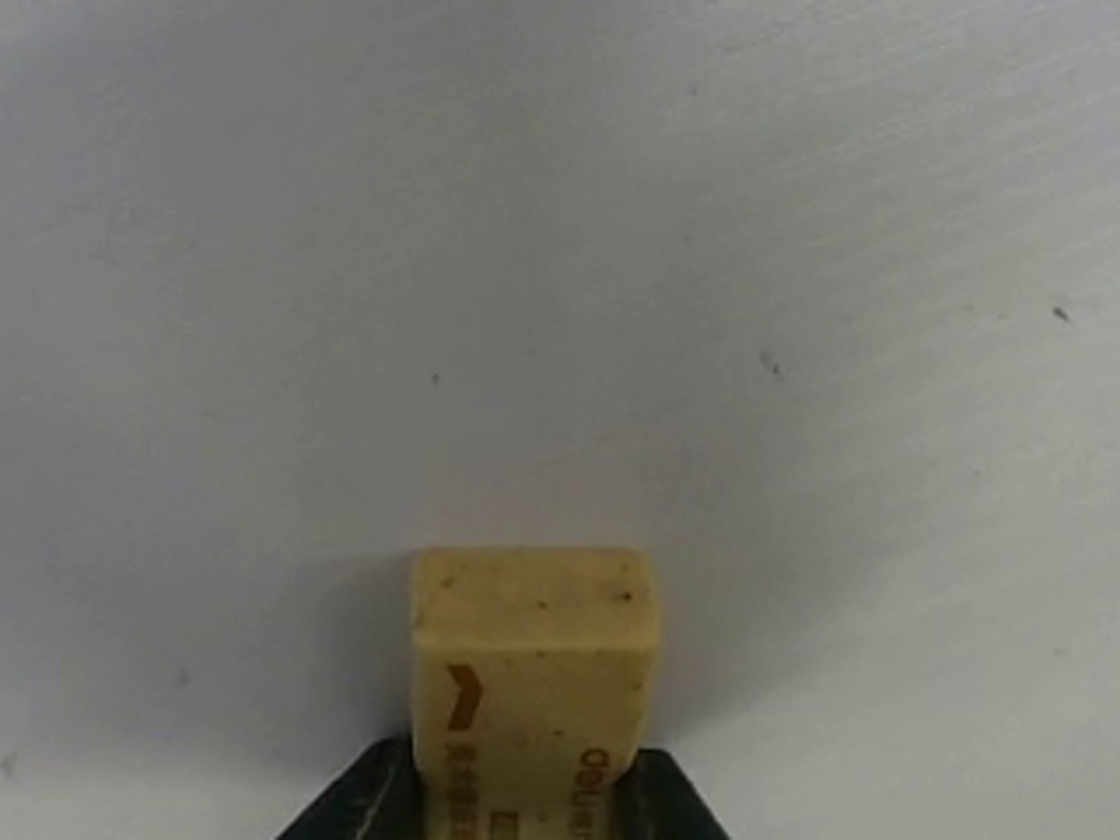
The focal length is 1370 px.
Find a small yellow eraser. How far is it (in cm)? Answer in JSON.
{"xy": [533, 635], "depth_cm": 12.2}
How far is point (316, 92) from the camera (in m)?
0.095
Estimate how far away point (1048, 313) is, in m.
0.113
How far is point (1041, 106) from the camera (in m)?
0.100
